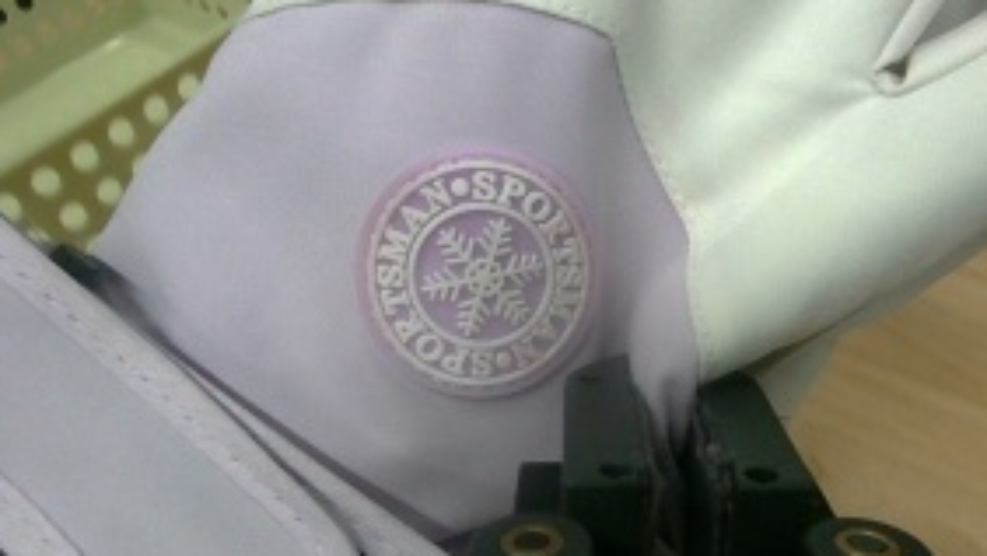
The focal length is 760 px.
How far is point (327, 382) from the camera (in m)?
0.093
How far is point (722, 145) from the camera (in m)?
0.095
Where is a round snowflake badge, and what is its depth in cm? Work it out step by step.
Position in the image: (481, 274)
Opposite edges: (477, 159), (477, 389)
Apparent size = 389 - 159 = 230 px
Real size ~ 2.8 cm
Depth = focal length * real size / apparent size = 760 * 2.8 / 230 = 9.3 cm
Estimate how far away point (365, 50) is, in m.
0.091
